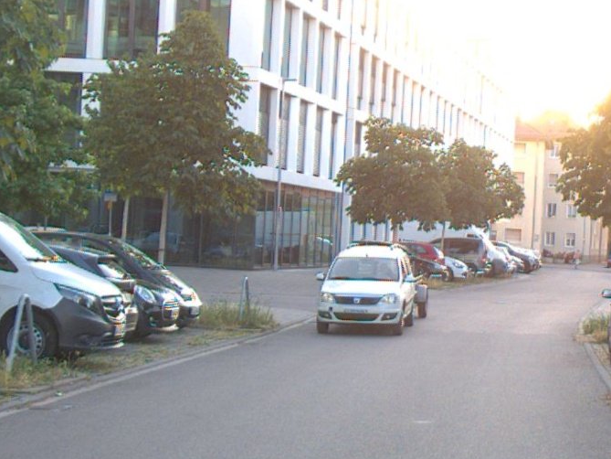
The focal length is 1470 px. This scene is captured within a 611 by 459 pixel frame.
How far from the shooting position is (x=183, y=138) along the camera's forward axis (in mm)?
27734

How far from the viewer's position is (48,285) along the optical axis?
1827 cm

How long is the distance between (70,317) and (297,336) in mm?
10820

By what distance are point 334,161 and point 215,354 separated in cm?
4527

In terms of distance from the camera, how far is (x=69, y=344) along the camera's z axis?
18120 millimetres

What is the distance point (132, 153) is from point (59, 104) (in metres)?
8.32

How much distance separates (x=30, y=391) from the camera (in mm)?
15708

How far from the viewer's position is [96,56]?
184 feet

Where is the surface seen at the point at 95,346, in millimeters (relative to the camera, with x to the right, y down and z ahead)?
(-2453, 1312, 17616)

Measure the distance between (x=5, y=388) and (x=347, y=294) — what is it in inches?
536

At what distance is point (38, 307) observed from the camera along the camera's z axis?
1817 centimetres

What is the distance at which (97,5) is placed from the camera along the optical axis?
2211 inches

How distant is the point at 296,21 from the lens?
6051 cm

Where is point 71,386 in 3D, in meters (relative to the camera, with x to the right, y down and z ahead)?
(-2.58, 1.65, 16.65)

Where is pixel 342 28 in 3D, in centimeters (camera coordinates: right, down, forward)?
(166, -864, 6687)

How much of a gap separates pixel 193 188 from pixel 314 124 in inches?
1382

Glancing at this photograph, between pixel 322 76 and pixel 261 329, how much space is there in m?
38.0

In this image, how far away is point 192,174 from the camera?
92.7ft
